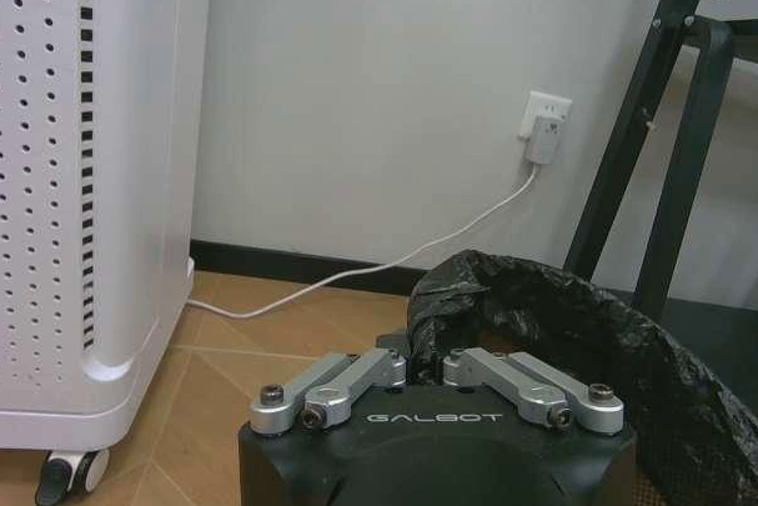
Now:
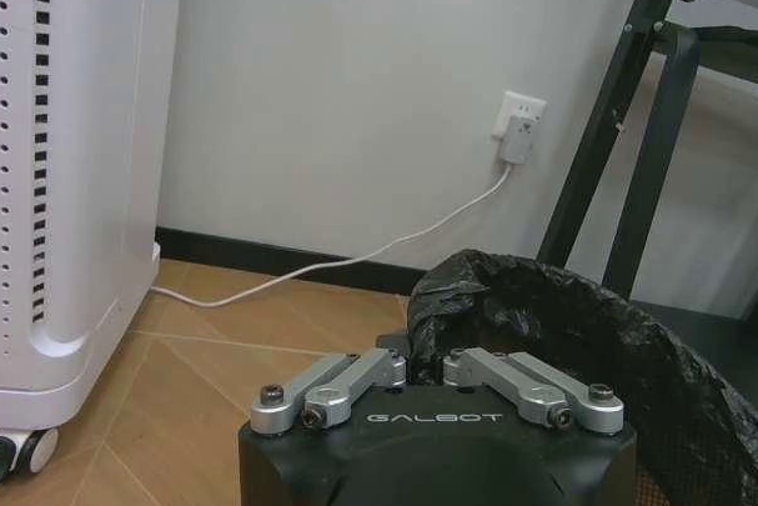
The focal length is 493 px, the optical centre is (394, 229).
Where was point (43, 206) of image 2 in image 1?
[90, 237]
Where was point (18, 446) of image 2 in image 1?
[73, 467]
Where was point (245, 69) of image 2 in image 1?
[270, 81]
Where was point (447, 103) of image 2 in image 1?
[472, 106]
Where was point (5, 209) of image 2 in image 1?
[55, 241]
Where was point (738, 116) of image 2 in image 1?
out of view
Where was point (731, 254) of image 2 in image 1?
out of view
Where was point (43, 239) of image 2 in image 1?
[90, 268]
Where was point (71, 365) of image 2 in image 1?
[121, 387]
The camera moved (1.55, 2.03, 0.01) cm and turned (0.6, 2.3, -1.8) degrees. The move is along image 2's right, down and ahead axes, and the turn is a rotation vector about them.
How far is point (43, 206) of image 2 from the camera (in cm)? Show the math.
Same point in image 1: (90, 237)
Lens distortion: small
Without the rotation = (90, 237) rotated by (-0.6, -2.3, 1.8) degrees = (62, 232)
Parallax in y = 232 - 206 = 26 px
Pixels from centre = 232 - 229 = 3 px
Depth = (focal length * move down - pixels from centre * move ahead) / parallax = (493 * 2.03 - 3 * 0.01) / 26 = (1000.79 - 0.03) / 26 = 1000.76 / 26 = 38.5 cm
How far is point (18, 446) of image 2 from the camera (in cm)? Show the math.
Same point in image 1: (73, 467)
Lens distortion: small
Without the rotation = (73, 467) rotated by (-0.6, -2.3, 1.8) degrees = (35, 469)
Parallax in y = 469 - 446 = 23 px
Pixels from centre = 469 - 229 = 240 px
Depth = (focal length * move down - pixels from centre * move ahead) / parallax = (493 * 2.03 - 240 * 0.01) / 23 = (1000.79 - 2.4) / 23 = 998.39 / 23 = 43.4 cm
